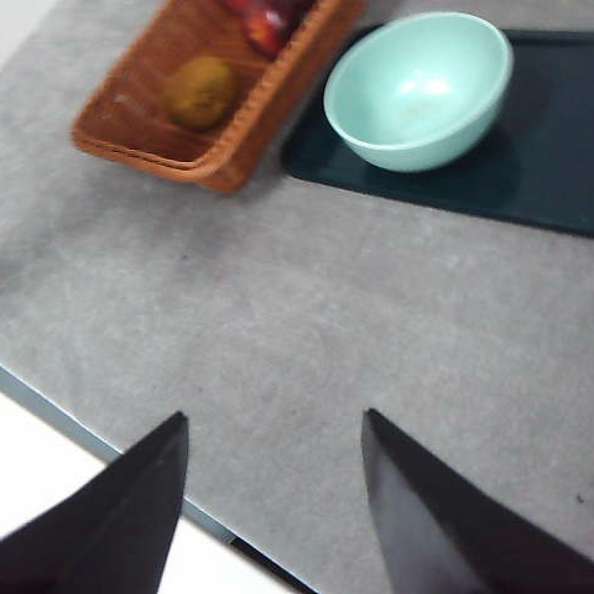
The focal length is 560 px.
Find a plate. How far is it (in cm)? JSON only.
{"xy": [584, 162], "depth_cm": 35.4}
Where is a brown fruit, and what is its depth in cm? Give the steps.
Pixel: (202, 90)
Opposite edges: (173, 121), (229, 65)
Size in pixels = √((229 − 173)² + (121 − 65)²) = 79 px
Actual size ≈ 6.9 cm
Distance = focal length × actual size ÷ size in pixels = 560 × 6.9 ÷ 79 = 48.9 cm
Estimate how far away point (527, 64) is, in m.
0.41
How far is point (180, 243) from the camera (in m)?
0.47
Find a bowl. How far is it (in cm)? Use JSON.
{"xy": [420, 87], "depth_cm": 42.5}
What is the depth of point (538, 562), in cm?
6.9
